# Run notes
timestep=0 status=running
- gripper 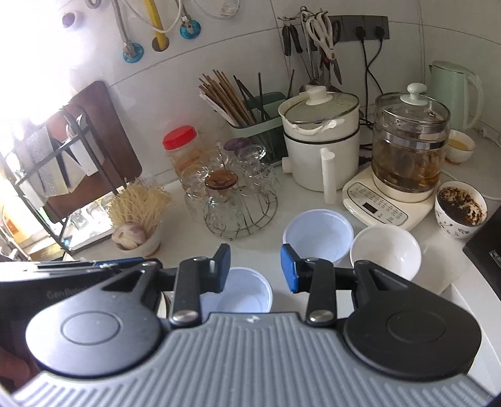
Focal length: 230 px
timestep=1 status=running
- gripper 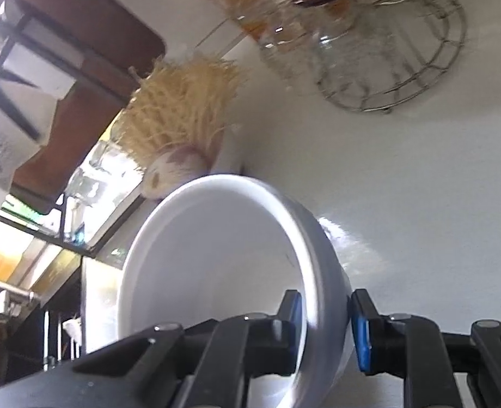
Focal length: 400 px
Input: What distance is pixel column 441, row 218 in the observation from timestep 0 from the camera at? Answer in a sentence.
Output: It's 30.6 cm away.
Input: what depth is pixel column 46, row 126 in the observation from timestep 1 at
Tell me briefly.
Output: 48.5 cm.
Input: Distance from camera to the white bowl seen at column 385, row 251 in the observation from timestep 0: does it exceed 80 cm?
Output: nope
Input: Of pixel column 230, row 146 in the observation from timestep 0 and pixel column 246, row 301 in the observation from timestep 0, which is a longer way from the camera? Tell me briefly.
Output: Farther: pixel column 230, row 146 in the observation from timestep 0
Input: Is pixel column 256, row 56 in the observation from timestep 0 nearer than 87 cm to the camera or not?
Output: yep
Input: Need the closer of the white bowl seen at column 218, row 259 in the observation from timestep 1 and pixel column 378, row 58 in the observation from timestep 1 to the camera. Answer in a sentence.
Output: That's the white bowl seen at column 218, row 259 in the observation from timestep 1.
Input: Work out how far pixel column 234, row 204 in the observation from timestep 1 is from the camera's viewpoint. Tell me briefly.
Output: 16.7 cm.
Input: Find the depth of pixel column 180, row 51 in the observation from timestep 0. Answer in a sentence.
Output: It's about 48.4 cm away.
